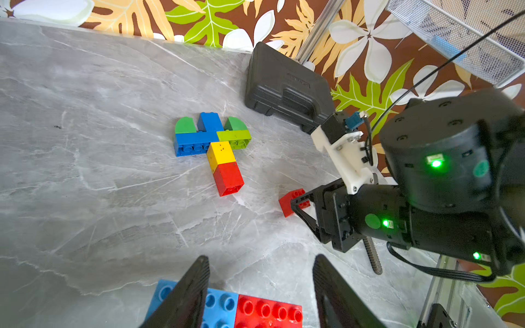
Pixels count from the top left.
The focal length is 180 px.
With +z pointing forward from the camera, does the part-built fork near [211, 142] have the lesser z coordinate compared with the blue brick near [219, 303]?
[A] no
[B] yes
A
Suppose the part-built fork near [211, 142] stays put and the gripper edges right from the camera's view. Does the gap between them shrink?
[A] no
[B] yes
A
